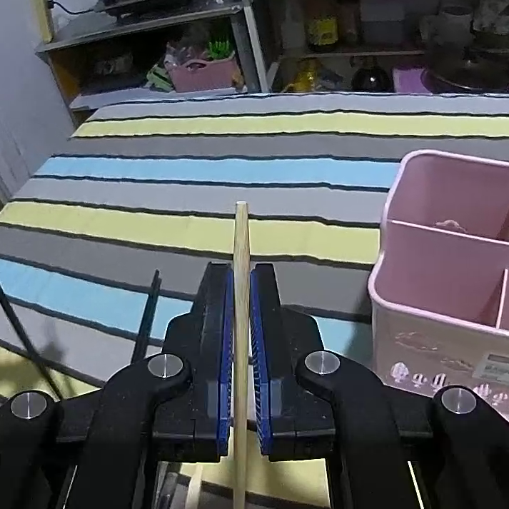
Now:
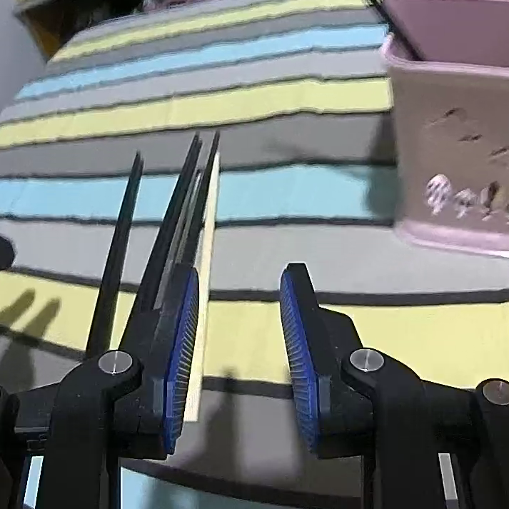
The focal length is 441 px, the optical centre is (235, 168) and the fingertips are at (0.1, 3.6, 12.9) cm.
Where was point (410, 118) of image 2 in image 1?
[385, 330]
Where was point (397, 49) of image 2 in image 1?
[386, 274]
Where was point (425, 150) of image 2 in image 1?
[394, 348]
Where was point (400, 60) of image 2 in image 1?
[383, 295]
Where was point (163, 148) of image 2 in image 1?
[179, 270]
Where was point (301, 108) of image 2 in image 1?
[304, 254]
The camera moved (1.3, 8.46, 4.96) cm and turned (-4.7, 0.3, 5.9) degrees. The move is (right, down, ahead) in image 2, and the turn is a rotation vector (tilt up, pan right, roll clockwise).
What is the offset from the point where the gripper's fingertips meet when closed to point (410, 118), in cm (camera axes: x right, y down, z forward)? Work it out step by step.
Match in image 1: (385, 330)
Lens distortion: too large to triangulate
Estimated depth ≈ 18.1 cm
Right of the camera ≈ 7.7 cm
Down from the camera ≈ -2.2 cm
From the fingertips = (right, down, depth) - fingertips = (7.7, -2.2, 18.1) - (0.1, 3.6, 12.9) = (7.6, -5.8, 5.2) cm
Would closing now pinch that exact spot? no
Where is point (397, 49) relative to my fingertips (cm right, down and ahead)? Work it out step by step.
Match in image 1: (386, 274)
Lens distortion: too large to triangulate
Estimated depth ≈ 18.2 cm
Right of the camera ≈ 7.2 cm
Down from the camera ≈ -5.3 cm
From the fingertips = (right, down, depth) - fingertips = (7.2, -5.3, 18.2) - (0.1, 3.6, 12.9) = (7.1, -8.9, 5.3) cm
Would closing now pinch that exact spot? no
